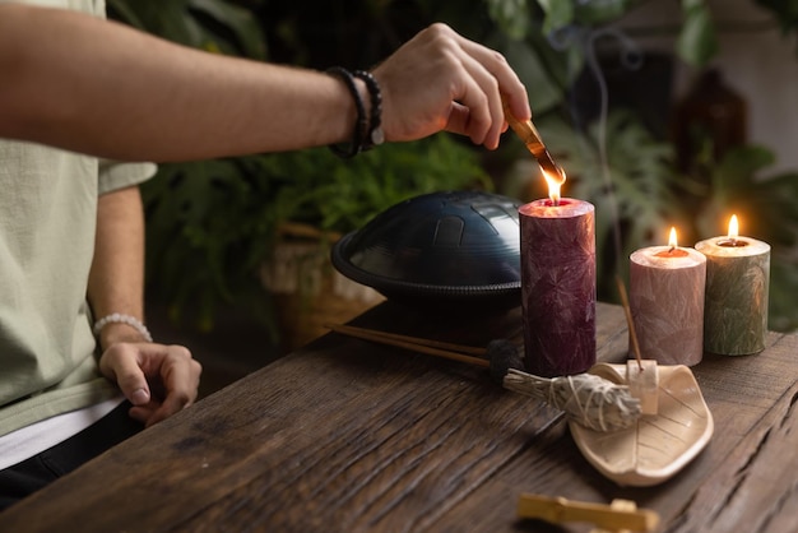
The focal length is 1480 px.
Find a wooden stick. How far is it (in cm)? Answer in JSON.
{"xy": [416, 344], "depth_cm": 142.2}
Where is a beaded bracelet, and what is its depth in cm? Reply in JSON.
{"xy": [360, 115], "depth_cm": 123.6}
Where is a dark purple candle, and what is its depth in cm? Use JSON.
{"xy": [558, 286], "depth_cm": 132.1}
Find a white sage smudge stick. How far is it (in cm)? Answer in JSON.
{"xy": [580, 398], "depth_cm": 122.9}
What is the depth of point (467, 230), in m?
1.42
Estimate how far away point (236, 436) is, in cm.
125.4
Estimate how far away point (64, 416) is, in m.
1.42
